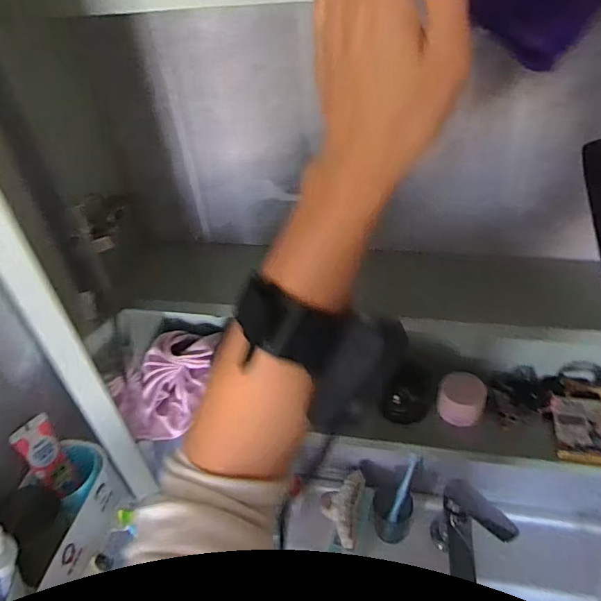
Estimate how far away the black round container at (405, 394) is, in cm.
55.9
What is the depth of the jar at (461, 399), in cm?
56.8
